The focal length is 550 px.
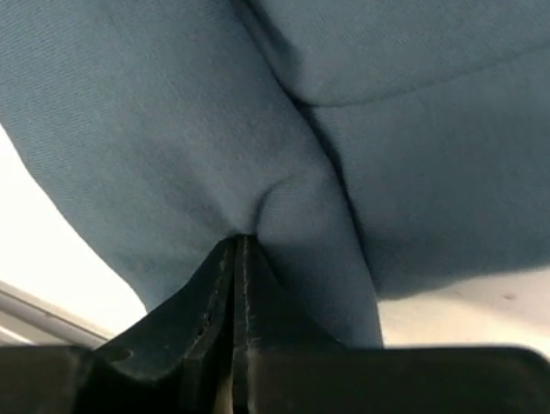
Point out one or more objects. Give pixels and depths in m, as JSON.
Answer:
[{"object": "shirt", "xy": [365, 14], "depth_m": 0.110}]

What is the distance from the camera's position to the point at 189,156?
127mm

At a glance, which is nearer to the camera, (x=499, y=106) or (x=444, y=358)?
(x=444, y=358)

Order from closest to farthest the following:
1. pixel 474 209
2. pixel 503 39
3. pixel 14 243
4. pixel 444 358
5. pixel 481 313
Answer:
1. pixel 444 358
2. pixel 503 39
3. pixel 474 209
4. pixel 481 313
5. pixel 14 243

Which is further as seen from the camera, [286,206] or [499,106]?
[286,206]

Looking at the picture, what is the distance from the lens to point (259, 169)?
12.6cm

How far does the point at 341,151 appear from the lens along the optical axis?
13.0 centimetres

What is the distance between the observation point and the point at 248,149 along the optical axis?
0.12 metres

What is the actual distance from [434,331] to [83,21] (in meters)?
0.12

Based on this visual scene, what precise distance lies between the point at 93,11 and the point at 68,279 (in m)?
0.14

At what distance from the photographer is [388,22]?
109 millimetres

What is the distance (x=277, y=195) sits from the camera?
0.425ft

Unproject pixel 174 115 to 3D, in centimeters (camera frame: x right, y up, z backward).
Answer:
(-2.3, 2.1, -12.2)

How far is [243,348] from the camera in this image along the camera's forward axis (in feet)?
0.26

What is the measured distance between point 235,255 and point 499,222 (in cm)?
6.1

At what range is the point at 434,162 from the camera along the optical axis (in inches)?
4.81

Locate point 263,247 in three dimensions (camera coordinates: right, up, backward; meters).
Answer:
(-0.003, -0.010, -0.136)
